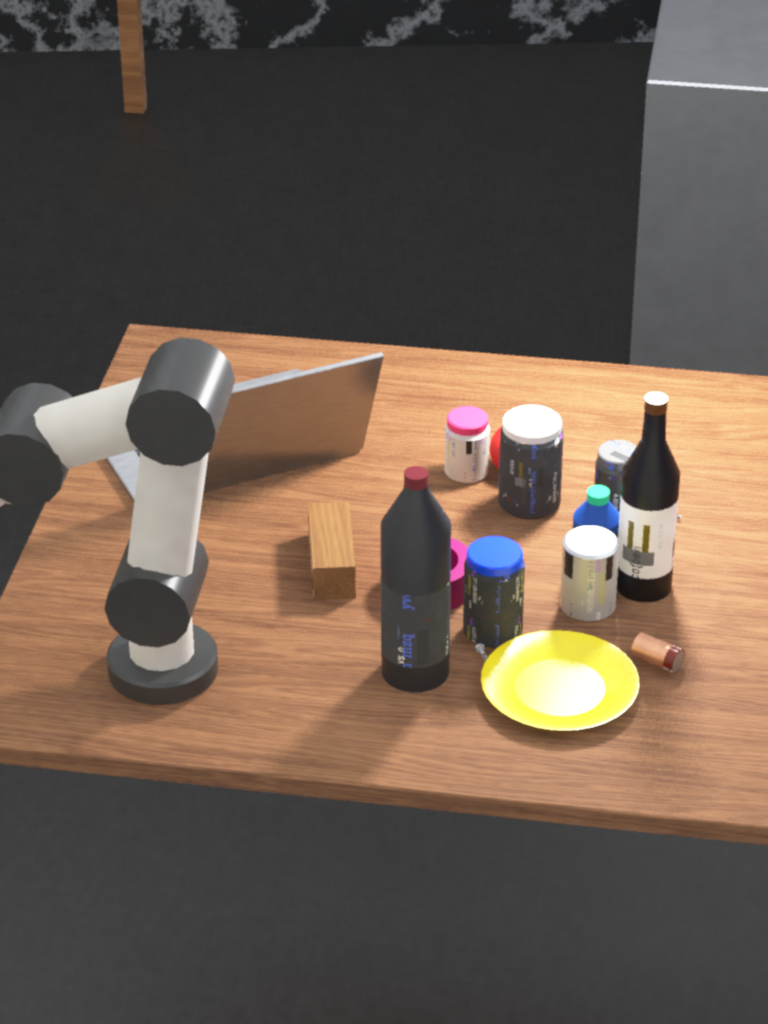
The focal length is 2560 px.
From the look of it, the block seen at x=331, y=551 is 344 cm from the camera.
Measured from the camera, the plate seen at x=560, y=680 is 330 cm away.
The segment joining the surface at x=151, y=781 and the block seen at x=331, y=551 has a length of 109 cm.
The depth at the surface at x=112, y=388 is 310 cm.
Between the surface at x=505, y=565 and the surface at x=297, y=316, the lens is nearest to the surface at x=505, y=565.
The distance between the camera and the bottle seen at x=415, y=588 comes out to 319 cm.
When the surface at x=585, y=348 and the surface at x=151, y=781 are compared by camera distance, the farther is the surface at x=585, y=348.
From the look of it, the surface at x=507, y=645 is 333 cm from the camera.
